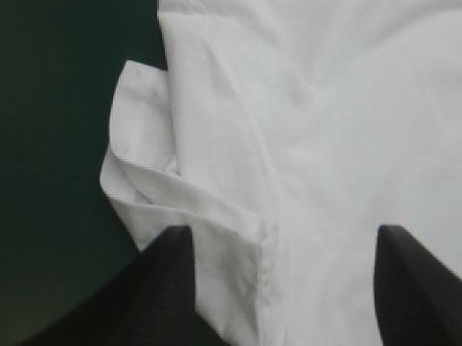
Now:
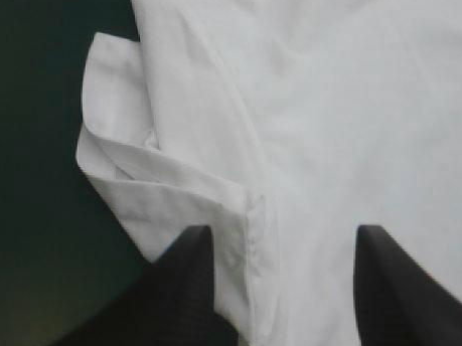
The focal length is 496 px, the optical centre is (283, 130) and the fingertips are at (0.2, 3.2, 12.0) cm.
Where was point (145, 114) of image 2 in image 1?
[167, 140]
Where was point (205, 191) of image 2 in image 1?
[221, 218]
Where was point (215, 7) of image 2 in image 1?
[240, 40]
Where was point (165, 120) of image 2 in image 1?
[187, 147]
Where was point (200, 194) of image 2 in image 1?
[216, 221]
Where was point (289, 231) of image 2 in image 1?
[299, 263]
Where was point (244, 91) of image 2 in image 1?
[263, 122]
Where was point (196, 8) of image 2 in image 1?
[222, 41]
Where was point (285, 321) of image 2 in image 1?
out of view
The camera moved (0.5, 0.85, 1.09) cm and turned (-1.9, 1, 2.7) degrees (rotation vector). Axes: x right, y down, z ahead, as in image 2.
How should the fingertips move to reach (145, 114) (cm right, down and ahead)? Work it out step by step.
Match in image 1: (167, 140)
Lens distortion: small
Corrected for the turn = (167, 140) rotated by (1.9, -1, -2.7) degrees = (158, 129)
Parallax in y = 129 - 114 = 15 px
Pixels from centre = 129 - 130 = -1 px
Depth = (focal length * move down - pixels from centre * move ahead) / parallax = (496 * 0.85 - (-1) * 1.09) / 15 = (421.6 - (-1.09)) / 15 = 422.69 / 15 = 28.2 cm
Right of the camera = (x - centre x) * depth / focal length = (145 - 283) * 28.2 / 496 = -7.8 cm
Down from the camera = (y - centre y) * depth / focal length = (114 - 130) * 28.2 / 496 = -0.9 cm
Offset = (right, down, depth) - fingertips = (-7.8, -0.9, 28.2) - (0.2, 3.2, 12.0) = (-8.0, -4.1, 16.2) cm
Would the fingertips close on that exact spot? no
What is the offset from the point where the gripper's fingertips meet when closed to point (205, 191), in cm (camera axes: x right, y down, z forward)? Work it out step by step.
Match in image 1: (221, 218)
Lens distortion: small
Corrected for the turn = (221, 218) rotated by (1.9, -1, -2.7) degrees = (216, 204)
Parallax in y = 204 - 191 = 13 px
Pixels from centre = 204 - 130 = 74 px
Depth = (focal length * move down - pixels from centre * move ahead) / parallax = (496 * 0.85 - 74 * 1.09) / 13 = (421.6 - 80.66) / 13 = 340.94 / 13 = 26.2 cm
Right of the camera = (x - centre x) * depth / focal length = (205 - 283) * 26.2 / 496 = -4.1 cm
Down from the camera = (y - centre y) * depth / focal length = (191 - 130) * 26.2 / 496 = 3.2 cm
Offset = (right, down, depth) - fingertips = (-4.1, 3.2, 26.2) - (0.2, 3.2, 12.0) = (-4.3, 0.0, 14.2) cm
Would the fingertips close on that exact spot? no
